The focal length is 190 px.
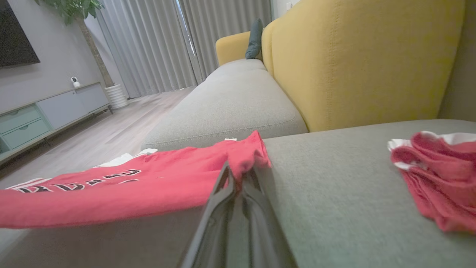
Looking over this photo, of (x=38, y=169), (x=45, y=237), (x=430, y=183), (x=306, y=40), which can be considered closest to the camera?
(x=430, y=183)

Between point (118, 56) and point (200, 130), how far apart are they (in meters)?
3.991

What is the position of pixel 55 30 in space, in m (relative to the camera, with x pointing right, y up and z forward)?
(-2.474, 1.416, 2.514)

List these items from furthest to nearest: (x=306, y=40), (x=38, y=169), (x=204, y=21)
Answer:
(x=204, y=21)
(x=38, y=169)
(x=306, y=40)

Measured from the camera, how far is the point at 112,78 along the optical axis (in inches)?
136.44

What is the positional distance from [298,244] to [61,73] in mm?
3510

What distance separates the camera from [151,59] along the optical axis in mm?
3613

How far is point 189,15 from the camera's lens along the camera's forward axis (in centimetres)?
329.9

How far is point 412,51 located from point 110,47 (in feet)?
14.523

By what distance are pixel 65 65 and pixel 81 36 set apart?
0.664 meters

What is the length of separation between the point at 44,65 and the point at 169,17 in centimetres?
196.4

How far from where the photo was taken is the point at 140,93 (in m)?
3.883

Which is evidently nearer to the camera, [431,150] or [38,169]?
[431,150]

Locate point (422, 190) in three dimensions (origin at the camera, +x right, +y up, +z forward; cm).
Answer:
(18.8, -5.7, 18.0)

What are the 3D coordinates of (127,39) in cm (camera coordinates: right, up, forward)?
(-201.0, 171.5, 349.2)

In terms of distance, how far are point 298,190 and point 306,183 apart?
1.5 centimetres

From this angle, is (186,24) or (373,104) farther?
(186,24)

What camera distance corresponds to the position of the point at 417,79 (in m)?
0.419

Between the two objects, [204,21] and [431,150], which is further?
[204,21]

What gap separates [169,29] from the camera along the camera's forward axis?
3394mm

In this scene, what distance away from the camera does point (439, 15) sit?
36.8 centimetres

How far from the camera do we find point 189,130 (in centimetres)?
60.4

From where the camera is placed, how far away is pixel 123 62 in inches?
144.21
